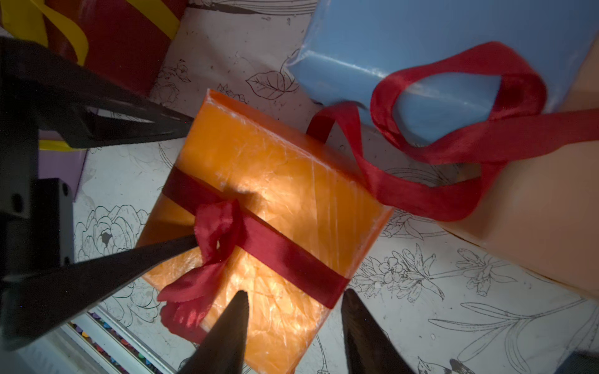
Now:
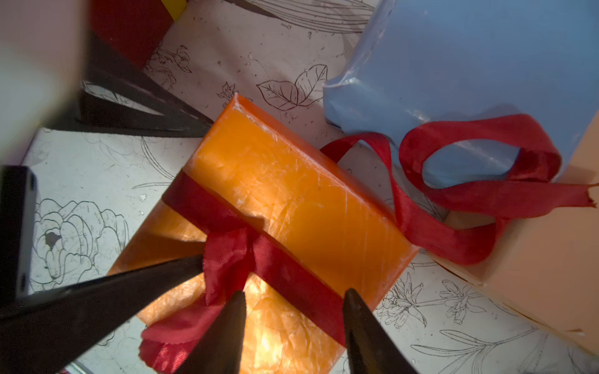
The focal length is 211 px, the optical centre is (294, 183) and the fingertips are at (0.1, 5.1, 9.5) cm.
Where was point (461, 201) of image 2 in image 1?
[445, 154]
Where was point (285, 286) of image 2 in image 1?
[267, 255]
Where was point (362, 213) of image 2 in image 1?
[329, 180]
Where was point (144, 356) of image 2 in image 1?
[166, 317]
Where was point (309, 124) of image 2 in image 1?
[298, 107]
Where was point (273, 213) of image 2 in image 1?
[250, 190]
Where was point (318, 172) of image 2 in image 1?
[284, 147]
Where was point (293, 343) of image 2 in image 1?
[280, 306]
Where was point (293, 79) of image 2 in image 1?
[277, 68]
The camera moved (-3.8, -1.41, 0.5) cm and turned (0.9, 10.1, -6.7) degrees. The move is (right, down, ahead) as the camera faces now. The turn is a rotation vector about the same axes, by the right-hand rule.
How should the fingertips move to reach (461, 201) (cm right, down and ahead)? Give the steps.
In image 1: (445, 154)
Lens distortion: small
Corrected for the turn = (445, 154) rotated by (-0.9, -10.1, 6.7) degrees = (396, 174)
Disparity in x = 396 - 461 = -65 px
Pixels from centre = 396 - 294 = 102 px
Depth = (focal length × move right - pixels from centre × move ahead) / disparity = (211 × (-3.8) - 102 × 0.5) / (-65) = (-801.8 - 51) / (-65) = -852.8 / (-65) = 13.1 cm
Right of the camera = (x - centre x) × depth / focal length = (461 - 294) × 13.1 / 211 = 10.4 cm
Down from the camera = (y - centre y) × depth / focal length = (201 - 183) × 13.1 / 211 = 1.1 cm
From the fingertips = (right, down, depth) - fingertips = (10.4, 1.1, 13.1) - (0.1, 5.1, 9.5) = (10.3, -4.0, 3.6) cm
Between the fingers? no
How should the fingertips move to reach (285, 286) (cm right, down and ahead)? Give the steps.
In image 1: (267, 255)
Lens distortion: small
Corrected for the turn = (267, 255) rotated by (-0.9, -10.1, 6.7) degrees = (219, 256)
Disparity in x = 219 - 285 = -66 px
Pixels from centre = 219 - 294 = -75 px
Depth = (focal length × move right - pixels from centre × move ahead) / disparity = (211 × (-3.8) - (-75) × 0.5) / (-66) = (-801.8 - (-37.5)) / (-66) = -764.3 / (-66) = 11.6 cm
Right of the camera ≈ -0.5 cm
Down from the camera ≈ 5.3 cm
From the fingertips = (right, down, depth) - fingertips = (-0.5, 5.3, 11.6) - (0.1, 5.1, 9.5) = (-0.6, 0.2, 2.1) cm
Between the fingers? no
